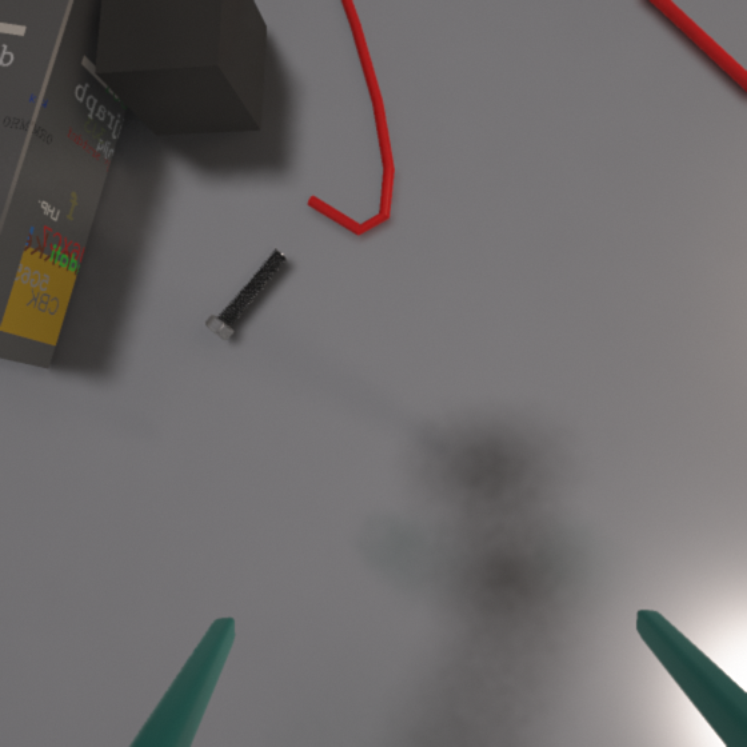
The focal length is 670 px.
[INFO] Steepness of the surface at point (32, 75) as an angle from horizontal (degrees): 0
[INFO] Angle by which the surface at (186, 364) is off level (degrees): 0
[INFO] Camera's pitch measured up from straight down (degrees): 12
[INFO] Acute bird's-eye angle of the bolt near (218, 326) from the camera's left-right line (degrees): 49
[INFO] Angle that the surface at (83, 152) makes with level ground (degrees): 90
